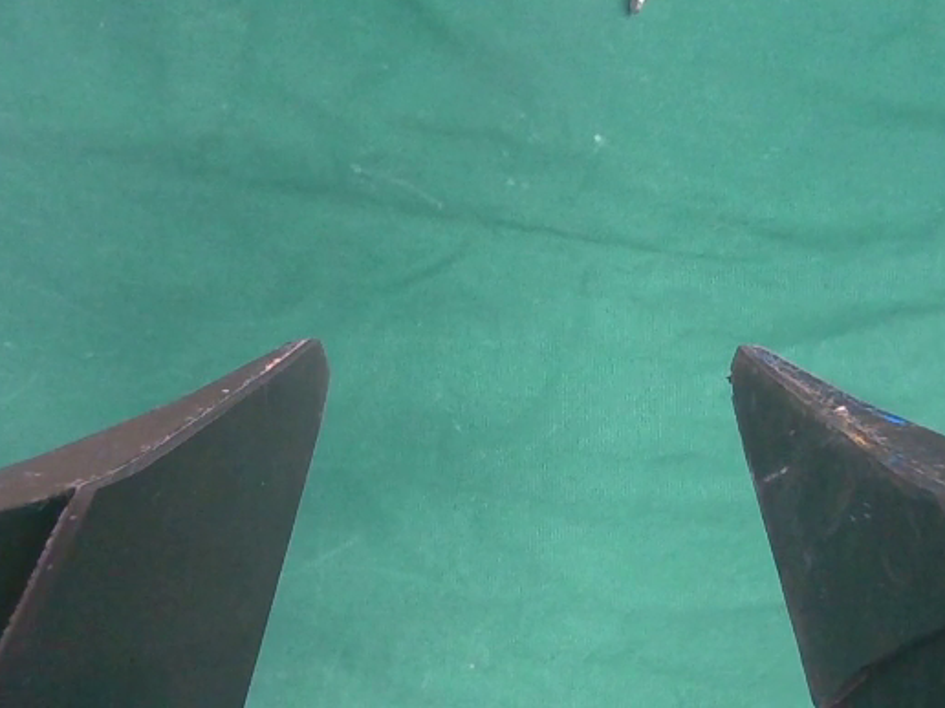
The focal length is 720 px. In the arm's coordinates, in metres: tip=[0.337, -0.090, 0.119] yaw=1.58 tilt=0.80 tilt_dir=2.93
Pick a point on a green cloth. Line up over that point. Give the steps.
Green cloth: pixel (257, 127)
Where the gripper would land: (467, 300)
Offset right in the image ~ -0.065 m
Offset up in the image ~ 0.057 m
Image right, in the arm's axes = (cos(yaw), sin(yaw)) = (cos(1.58), sin(1.58)) = (-0.009, 1.000)
Image up, in the arm's axes = (-sin(yaw), cos(yaw)) = (-1.000, -0.009)
Move = offset right * image right + offset up * image up = -0.065 * (-0.009, 1.000) + 0.057 * (-1.000, -0.009) = (-0.056, -0.066) m
Goal = tip + move = (0.337, -0.090) + (-0.056, -0.066) = (0.281, -0.156) m
Length of the move = sqrt((-0.056)**2 + (-0.066)**2) = 0.087 m
Lined up before the move (within 0.02 m)? 0.087 >= 0.02, so no
